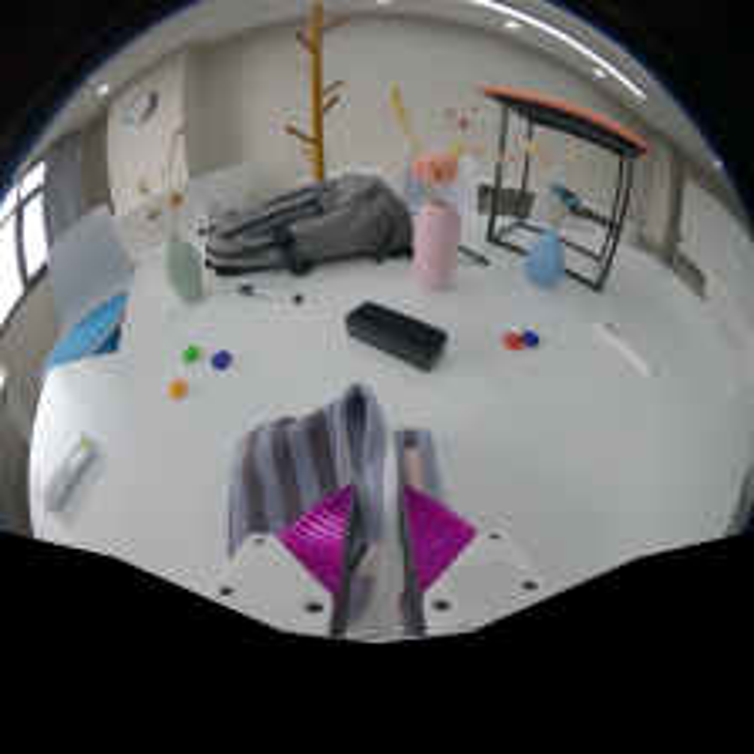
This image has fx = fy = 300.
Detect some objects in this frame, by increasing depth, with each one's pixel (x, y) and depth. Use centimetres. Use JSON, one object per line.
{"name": "small colored ball", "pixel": [176, 388], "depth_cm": 32.0}
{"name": "small colored ball", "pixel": [220, 358], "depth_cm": 35.9}
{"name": "small colored ball", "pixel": [530, 338], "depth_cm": 39.0}
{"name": "pink vase", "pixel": [435, 227], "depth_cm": 41.0}
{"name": "green vase", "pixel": [183, 267], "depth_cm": 43.5}
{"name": "blue vase", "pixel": [546, 260], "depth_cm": 48.9}
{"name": "gray backpack", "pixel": [297, 230], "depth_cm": 49.2}
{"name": "blue and white chair", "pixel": [462, 193], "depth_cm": 133.5}

